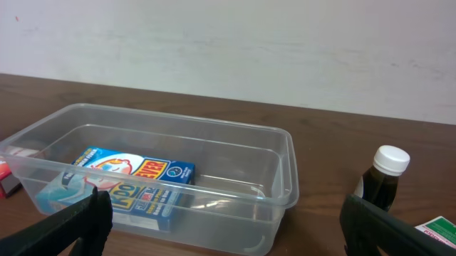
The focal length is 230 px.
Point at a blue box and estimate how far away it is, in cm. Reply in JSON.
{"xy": [143, 213], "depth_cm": 24.0}
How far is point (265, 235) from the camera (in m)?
0.23
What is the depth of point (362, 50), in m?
0.52
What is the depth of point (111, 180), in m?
0.22
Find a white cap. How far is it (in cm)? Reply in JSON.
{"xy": [392, 158], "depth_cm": 23.7}
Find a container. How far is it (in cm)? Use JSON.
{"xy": [255, 158], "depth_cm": 32.5}
